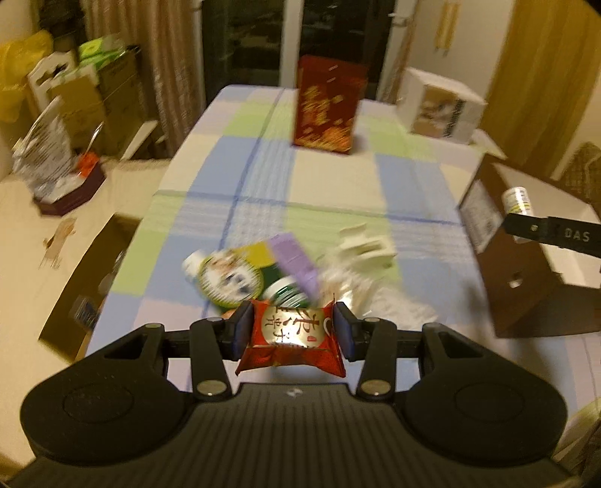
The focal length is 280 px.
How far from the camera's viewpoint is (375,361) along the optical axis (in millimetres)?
72

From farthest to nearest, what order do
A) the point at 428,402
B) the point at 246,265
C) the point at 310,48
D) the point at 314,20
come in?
the point at 310,48
the point at 314,20
the point at 246,265
the point at 428,402

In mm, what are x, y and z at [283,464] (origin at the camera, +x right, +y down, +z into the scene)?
(-2, 40, 38)

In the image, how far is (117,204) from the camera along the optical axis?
29.82 inches

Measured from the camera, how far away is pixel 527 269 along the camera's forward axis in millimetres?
235

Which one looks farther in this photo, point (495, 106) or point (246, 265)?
point (495, 106)

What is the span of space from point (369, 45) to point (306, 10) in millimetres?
459

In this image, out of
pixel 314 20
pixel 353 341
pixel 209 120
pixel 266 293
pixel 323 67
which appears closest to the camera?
pixel 353 341

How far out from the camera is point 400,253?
358mm

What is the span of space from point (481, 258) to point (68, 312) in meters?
0.742

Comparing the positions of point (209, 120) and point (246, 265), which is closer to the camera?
point (246, 265)

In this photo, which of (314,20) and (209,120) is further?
(314,20)

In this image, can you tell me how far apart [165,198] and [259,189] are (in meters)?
0.144

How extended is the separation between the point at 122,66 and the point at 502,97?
4.771 ft

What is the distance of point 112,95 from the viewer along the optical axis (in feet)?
2.772

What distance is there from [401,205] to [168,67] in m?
1.511

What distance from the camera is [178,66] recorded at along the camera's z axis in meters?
1.271

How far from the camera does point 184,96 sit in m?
1.415

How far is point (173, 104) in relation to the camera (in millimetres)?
1397

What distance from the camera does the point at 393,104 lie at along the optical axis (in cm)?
141.0

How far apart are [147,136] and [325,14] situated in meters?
1.247

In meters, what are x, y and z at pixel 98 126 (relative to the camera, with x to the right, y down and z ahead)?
(-0.752, -0.439, 0.822)

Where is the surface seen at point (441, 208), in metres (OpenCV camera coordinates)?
(0.251, -0.054, 0.429)
